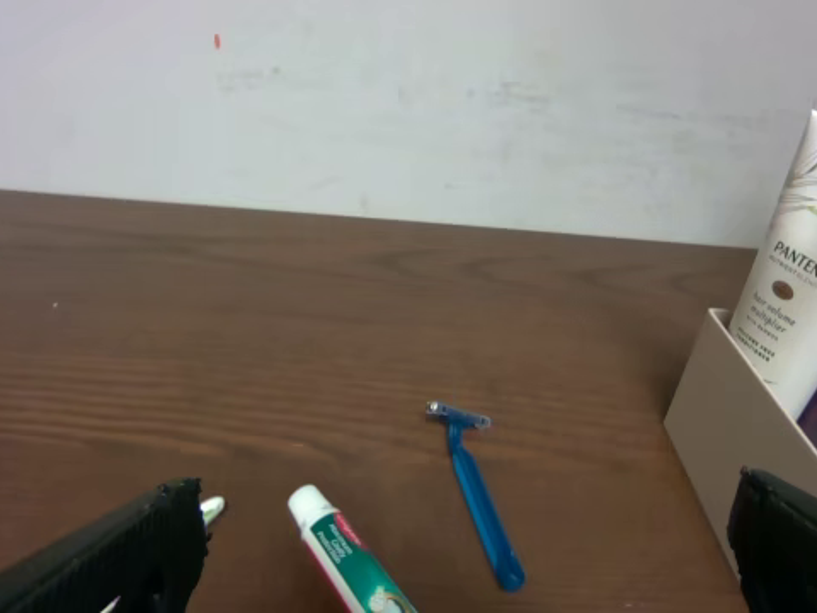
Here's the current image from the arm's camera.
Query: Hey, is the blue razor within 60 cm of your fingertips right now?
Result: Yes
